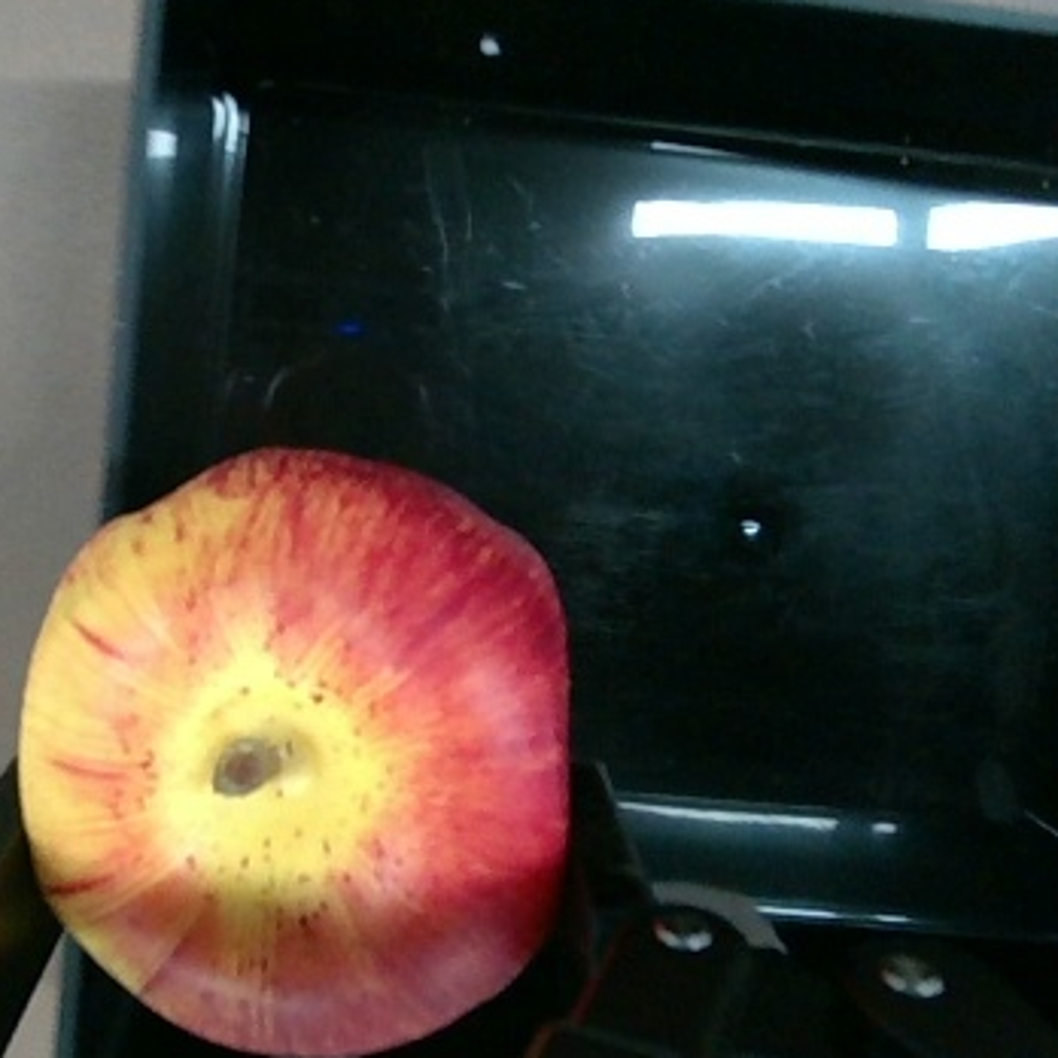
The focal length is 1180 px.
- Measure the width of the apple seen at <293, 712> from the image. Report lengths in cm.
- ~6.0 cm
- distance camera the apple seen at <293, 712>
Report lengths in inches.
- ~4.9 in
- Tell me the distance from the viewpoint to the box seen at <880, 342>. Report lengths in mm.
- ~321 mm
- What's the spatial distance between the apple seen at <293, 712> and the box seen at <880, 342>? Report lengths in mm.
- ~249 mm
